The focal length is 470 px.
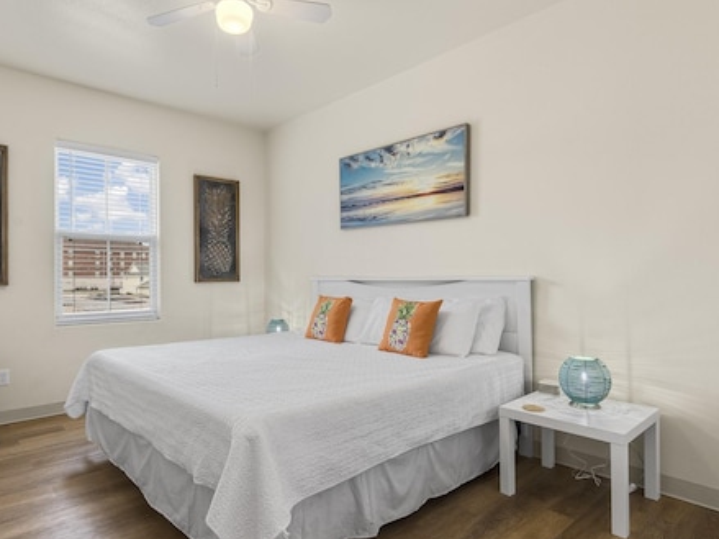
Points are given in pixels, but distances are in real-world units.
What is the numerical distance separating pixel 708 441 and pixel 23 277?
445cm

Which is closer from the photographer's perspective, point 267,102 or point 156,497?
point 156,497

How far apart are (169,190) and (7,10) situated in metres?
1.85

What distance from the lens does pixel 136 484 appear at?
2.28 meters

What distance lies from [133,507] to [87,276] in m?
2.29

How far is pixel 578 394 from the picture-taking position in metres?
2.47

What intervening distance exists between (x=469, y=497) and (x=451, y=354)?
81 centimetres

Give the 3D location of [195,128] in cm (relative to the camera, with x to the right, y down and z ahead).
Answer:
(-162, -138, 443)

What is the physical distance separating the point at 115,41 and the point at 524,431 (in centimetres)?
371

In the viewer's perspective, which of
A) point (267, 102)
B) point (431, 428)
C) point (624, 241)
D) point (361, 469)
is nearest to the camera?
point (361, 469)

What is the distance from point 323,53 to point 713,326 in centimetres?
282

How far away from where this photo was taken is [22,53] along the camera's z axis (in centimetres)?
305

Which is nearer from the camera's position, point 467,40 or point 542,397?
point 542,397

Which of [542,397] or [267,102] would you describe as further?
[267,102]

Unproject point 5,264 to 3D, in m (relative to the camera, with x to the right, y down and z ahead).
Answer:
(-2.68, -0.04, 3.22)

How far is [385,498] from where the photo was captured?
6.88 ft

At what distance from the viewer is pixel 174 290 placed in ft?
13.9

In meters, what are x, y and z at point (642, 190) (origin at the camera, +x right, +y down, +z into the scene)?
(1.47, -0.41, 2.68)

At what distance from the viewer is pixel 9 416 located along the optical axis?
321 centimetres

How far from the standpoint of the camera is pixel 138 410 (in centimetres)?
215

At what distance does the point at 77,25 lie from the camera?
2764mm

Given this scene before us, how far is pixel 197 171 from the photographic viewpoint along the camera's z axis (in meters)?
4.43

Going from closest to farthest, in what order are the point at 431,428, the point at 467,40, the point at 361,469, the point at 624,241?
the point at 361,469
the point at 431,428
the point at 624,241
the point at 467,40
